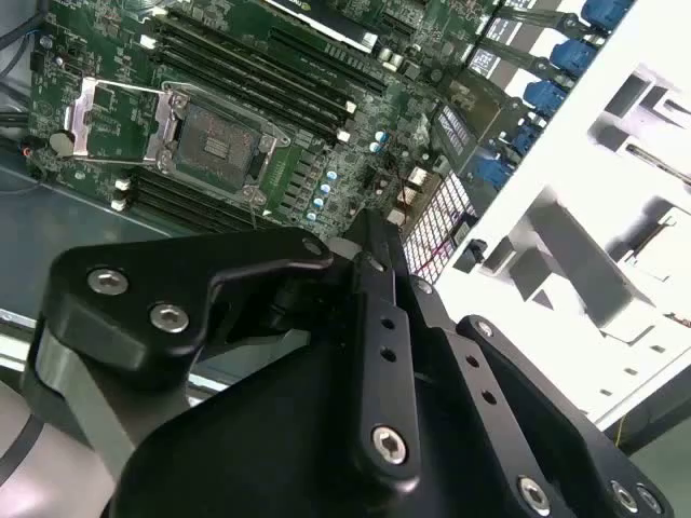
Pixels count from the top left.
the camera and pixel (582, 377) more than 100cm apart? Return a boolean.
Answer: False
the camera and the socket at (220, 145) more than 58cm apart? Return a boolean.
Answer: False
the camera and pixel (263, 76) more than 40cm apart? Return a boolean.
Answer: False
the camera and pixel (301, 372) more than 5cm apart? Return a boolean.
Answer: True
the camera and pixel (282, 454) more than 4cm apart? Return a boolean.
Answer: True
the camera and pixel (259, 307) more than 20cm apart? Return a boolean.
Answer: False
